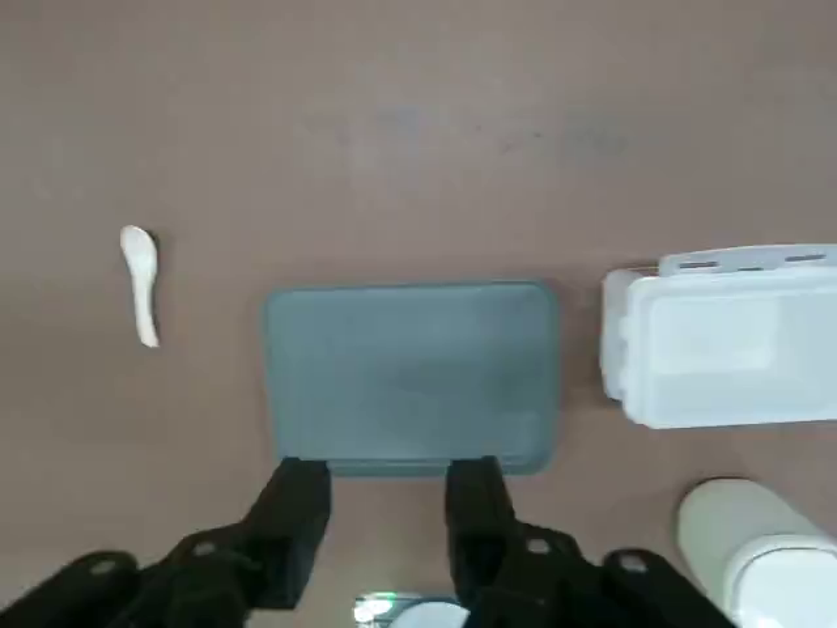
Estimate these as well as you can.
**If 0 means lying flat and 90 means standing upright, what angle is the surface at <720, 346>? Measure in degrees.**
0

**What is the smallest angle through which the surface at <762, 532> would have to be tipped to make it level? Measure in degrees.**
86

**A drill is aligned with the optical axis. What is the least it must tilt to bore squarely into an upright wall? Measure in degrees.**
77

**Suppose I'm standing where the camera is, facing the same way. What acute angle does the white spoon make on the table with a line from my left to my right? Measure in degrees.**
89

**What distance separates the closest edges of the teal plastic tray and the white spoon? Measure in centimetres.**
13.4

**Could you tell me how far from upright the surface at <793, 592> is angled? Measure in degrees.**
86

